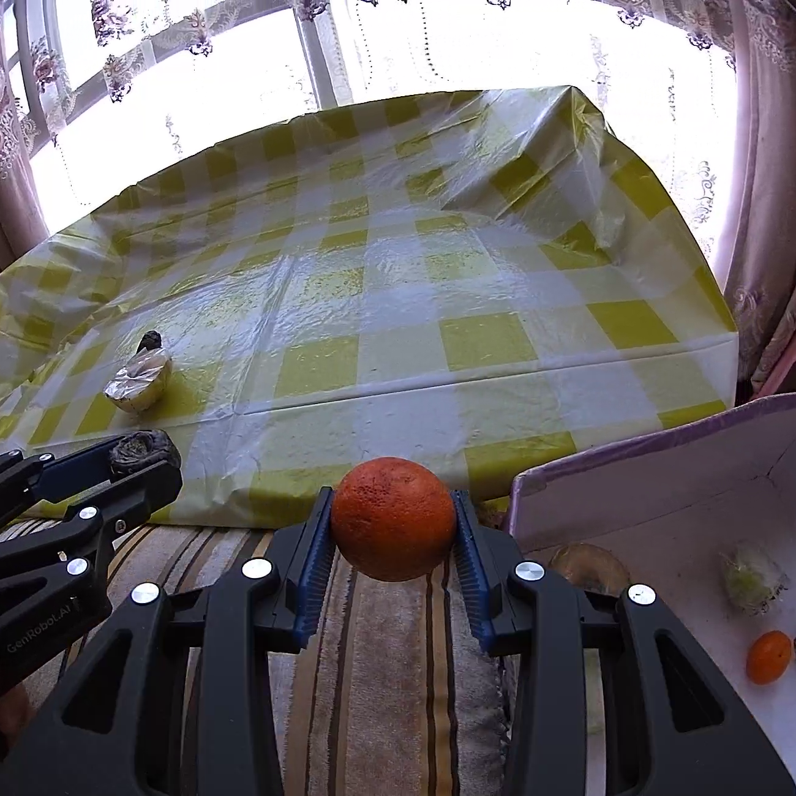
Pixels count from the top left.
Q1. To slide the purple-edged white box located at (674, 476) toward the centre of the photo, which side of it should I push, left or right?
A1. right

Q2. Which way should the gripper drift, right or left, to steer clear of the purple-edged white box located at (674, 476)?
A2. left

